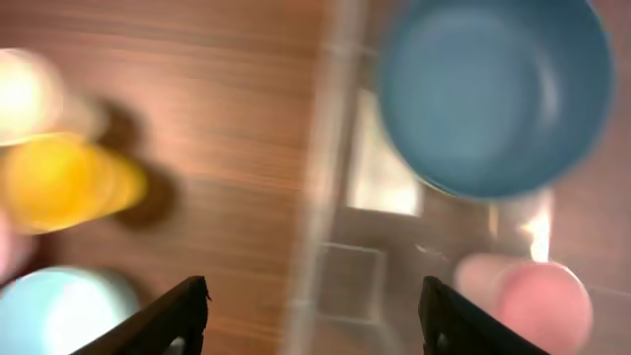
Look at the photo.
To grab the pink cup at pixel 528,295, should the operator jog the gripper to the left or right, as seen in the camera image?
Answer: Right
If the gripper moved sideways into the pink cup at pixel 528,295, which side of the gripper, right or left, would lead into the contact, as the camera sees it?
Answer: Right
